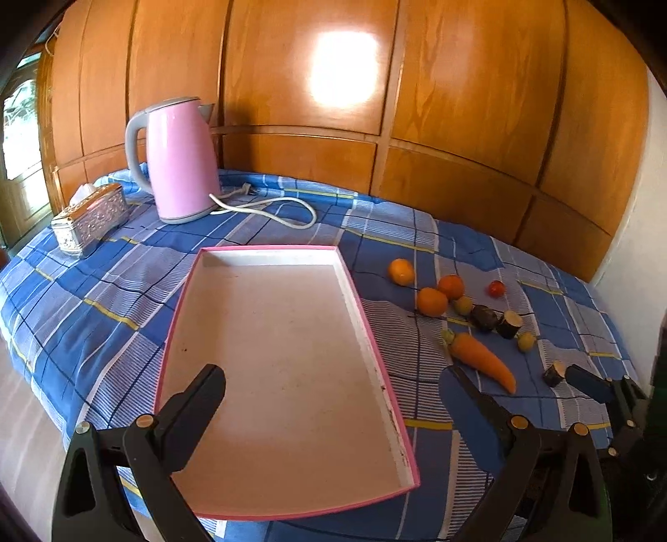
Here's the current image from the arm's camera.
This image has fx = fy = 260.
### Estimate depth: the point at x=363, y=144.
It's about 18.7 in away.

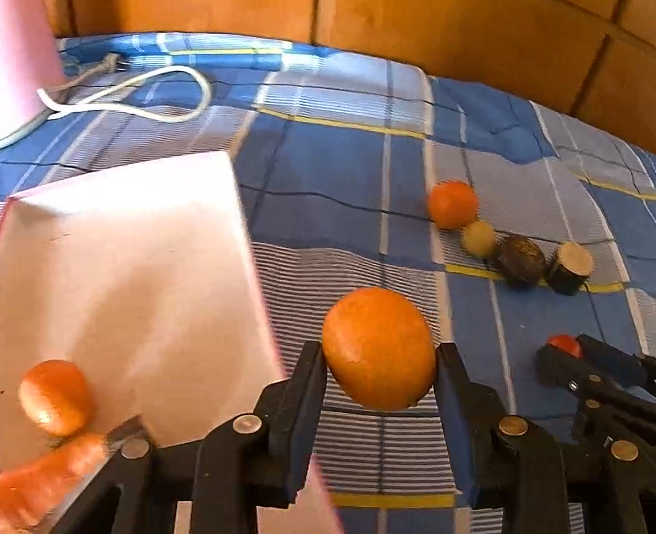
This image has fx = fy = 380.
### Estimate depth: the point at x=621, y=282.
It's about 9.7 in away.

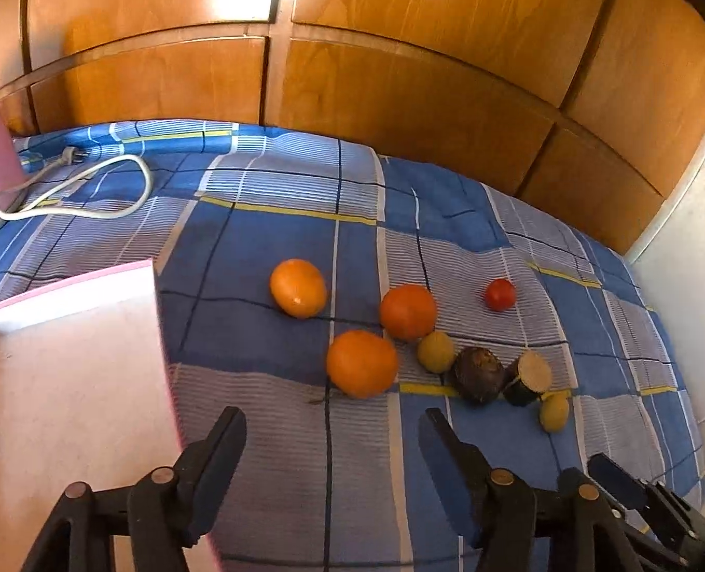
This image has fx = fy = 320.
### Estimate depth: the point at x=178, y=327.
It's about 7.1 in away.

